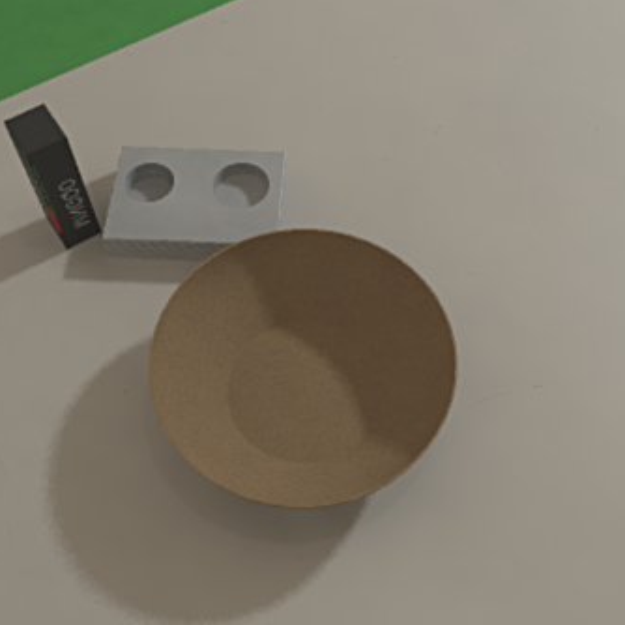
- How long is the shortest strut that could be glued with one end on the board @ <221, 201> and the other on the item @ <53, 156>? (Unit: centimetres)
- About 0.7 centimetres.
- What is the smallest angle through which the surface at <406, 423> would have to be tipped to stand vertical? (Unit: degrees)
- About 49°.
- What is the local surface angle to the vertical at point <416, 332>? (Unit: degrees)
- About 43°.
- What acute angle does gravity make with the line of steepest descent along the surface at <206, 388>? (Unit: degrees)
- About 53°.
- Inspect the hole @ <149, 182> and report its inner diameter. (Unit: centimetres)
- About 2.9 centimetres.
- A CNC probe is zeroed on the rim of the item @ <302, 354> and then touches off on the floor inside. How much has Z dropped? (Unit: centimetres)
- About 3.9 centimetres.
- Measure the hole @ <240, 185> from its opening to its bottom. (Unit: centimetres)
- About 1.1 centimetres.
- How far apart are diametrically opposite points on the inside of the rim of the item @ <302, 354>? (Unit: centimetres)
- About 14.6 centimetres.
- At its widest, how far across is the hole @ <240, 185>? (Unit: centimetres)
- About 3.3 centimetres.
